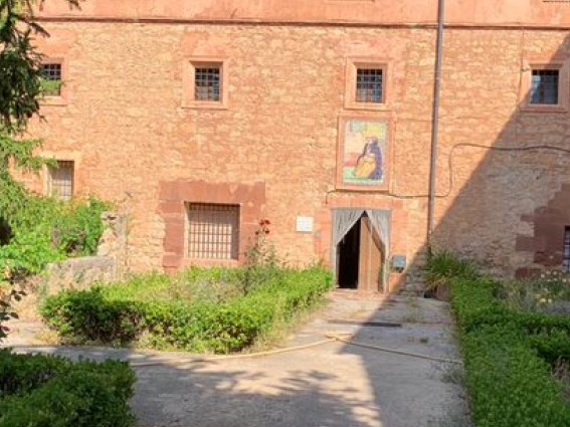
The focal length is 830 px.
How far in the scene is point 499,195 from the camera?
1655 centimetres

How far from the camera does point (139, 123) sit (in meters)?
17.9

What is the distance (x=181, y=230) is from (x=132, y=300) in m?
7.81

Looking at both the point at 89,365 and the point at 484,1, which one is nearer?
the point at 89,365

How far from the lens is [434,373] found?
8.63 meters

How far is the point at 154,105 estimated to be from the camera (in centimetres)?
1789

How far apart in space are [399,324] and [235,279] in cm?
319

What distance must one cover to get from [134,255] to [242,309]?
8.79m

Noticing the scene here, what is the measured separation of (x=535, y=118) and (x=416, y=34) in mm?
2956

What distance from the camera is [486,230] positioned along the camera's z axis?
16.6 metres

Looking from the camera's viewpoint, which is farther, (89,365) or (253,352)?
(253,352)

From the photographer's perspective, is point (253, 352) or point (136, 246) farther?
point (136, 246)

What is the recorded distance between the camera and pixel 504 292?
581 inches

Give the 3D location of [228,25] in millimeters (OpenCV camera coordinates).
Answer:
(-1159, -3922, 17712)

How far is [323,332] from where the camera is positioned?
11.5m

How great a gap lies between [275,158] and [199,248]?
8.46 ft

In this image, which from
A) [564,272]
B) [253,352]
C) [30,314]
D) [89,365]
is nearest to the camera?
[89,365]

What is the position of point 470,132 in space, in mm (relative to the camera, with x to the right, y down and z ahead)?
(3784, -1650, 16728)

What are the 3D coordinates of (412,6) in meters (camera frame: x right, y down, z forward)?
(2.62, -4.21, 17.02)

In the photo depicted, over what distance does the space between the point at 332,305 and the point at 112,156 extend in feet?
20.4

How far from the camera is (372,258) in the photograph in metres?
17.1

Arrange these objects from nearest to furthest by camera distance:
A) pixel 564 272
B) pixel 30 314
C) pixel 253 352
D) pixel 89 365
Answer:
pixel 89 365 < pixel 253 352 < pixel 30 314 < pixel 564 272

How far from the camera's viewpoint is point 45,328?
10.8 meters
